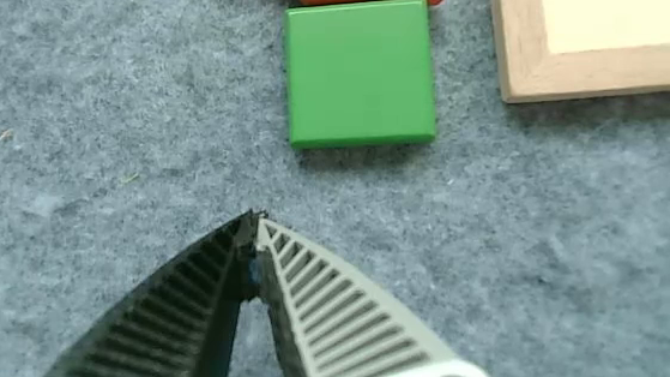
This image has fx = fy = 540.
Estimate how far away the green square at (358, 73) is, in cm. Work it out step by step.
Actual size: about 3.4 cm
Edges: (288, 76), (432, 70)
Size in pixels = sqrt((432 - 288)^2 + (76 - 70)^2) = 144 px
Distance = focal length * actual size / size in pixels = 540 * 3.4 / 144 = 12.8 cm
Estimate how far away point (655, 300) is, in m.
0.122
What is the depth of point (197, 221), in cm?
14.2
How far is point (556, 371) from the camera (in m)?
0.124
